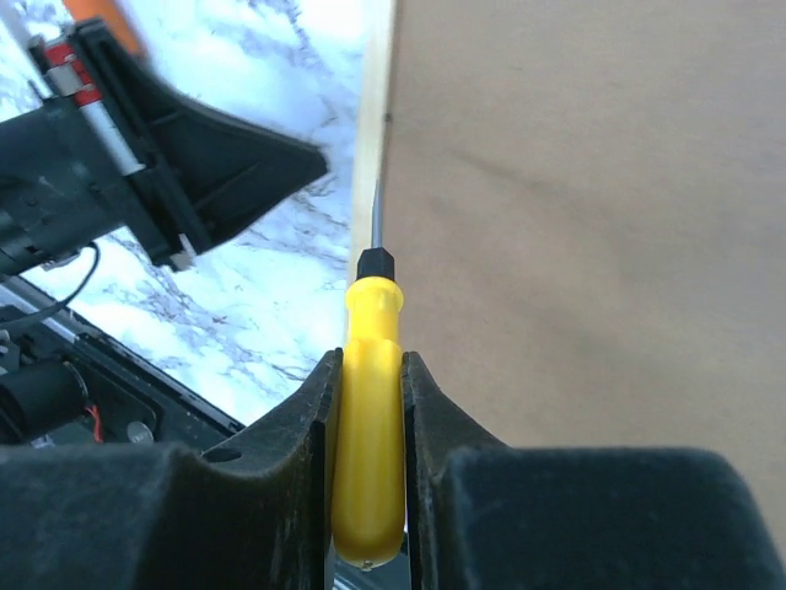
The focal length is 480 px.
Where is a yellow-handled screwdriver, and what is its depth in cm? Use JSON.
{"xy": [366, 516], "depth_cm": 9.5}
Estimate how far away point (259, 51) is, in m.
0.30
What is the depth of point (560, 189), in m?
0.23
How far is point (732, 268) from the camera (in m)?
0.22
